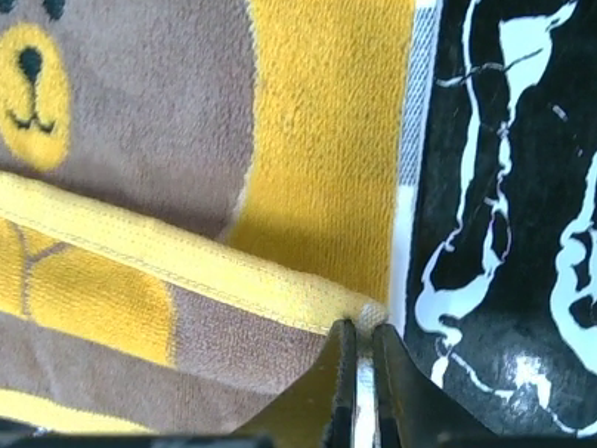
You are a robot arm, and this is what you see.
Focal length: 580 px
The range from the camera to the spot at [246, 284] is 16.6 cm.
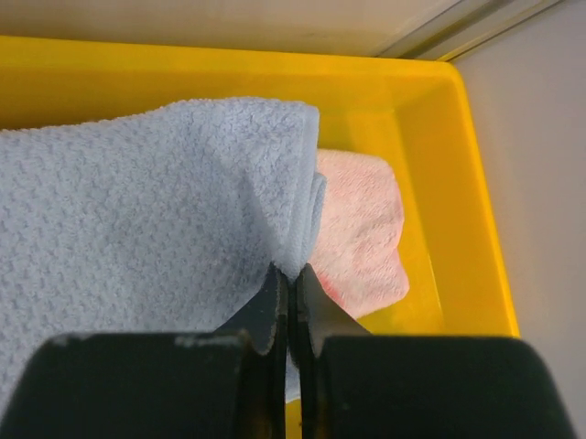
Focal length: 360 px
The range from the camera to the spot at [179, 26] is 18.3 cm.
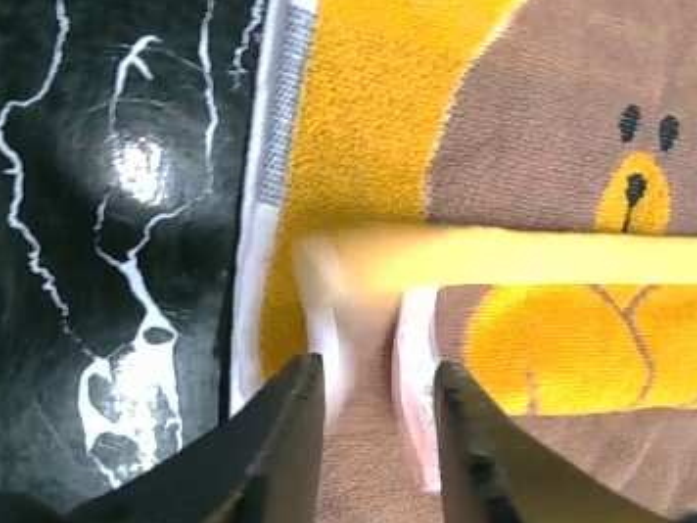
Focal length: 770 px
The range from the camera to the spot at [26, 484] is 18.5 cm.
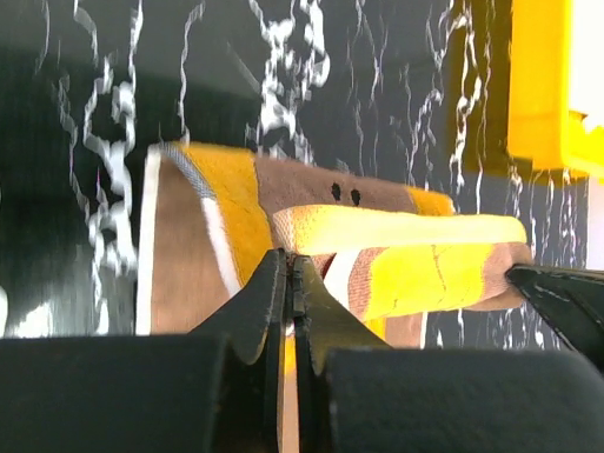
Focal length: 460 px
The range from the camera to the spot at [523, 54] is 47.3 cm.
